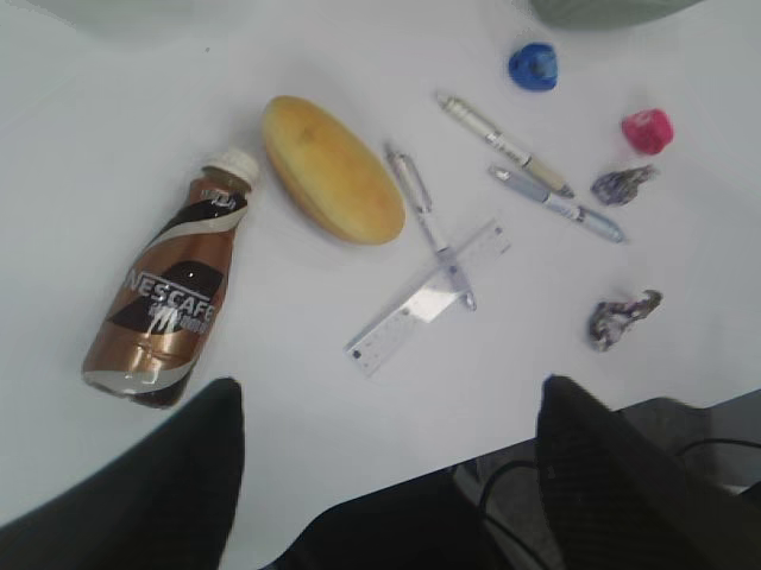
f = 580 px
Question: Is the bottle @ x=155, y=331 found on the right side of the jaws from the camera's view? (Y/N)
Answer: N

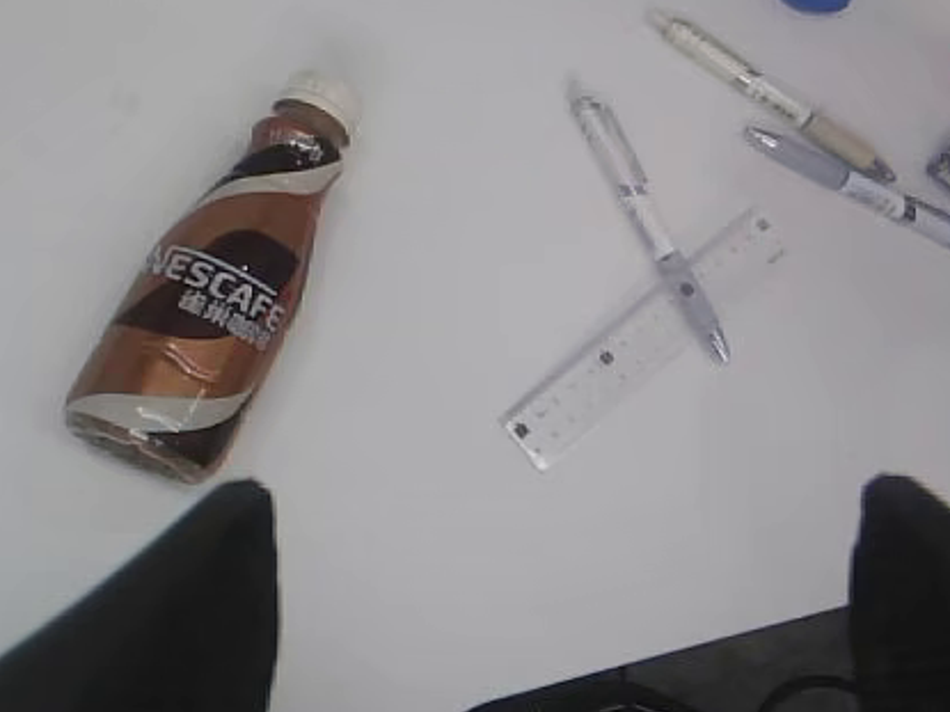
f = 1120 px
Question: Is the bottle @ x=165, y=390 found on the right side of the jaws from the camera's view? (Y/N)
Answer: N

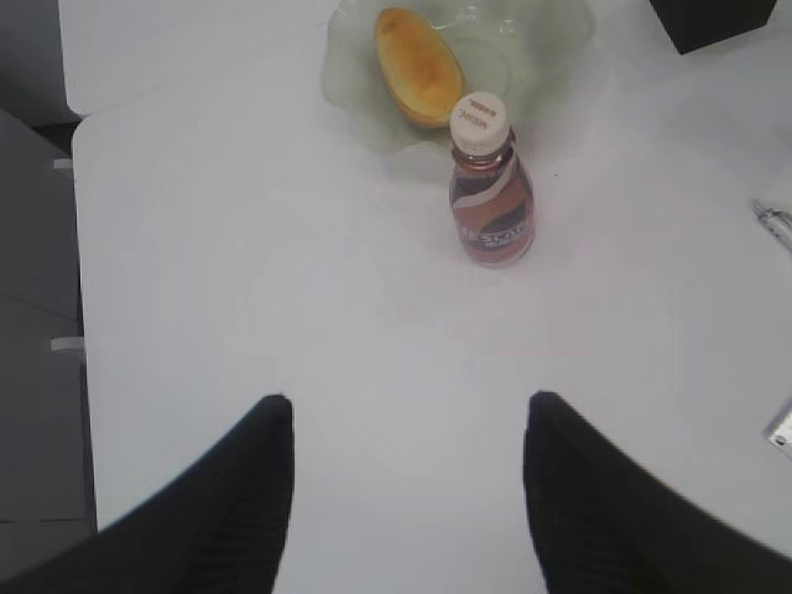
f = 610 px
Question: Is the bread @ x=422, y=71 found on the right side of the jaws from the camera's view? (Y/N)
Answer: Y

